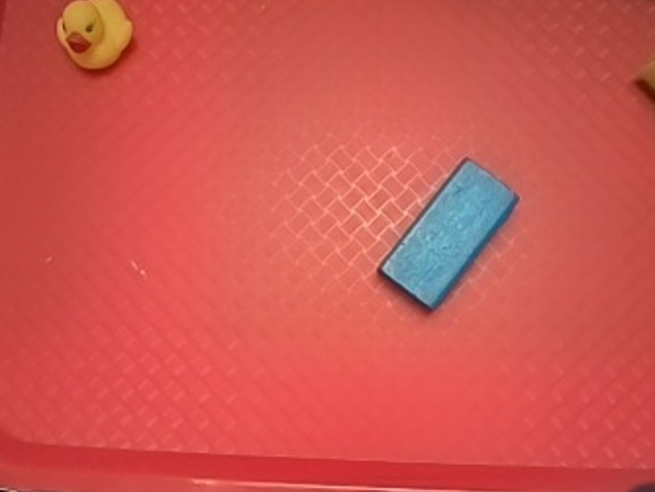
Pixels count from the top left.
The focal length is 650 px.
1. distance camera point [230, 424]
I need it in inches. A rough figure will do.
11 in.
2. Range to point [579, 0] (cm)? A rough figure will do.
31 cm.
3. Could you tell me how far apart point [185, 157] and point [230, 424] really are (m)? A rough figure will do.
0.12 m.
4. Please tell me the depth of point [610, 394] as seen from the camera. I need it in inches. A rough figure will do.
11 in.
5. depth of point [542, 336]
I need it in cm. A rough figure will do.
28 cm.
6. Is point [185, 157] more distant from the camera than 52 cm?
No.
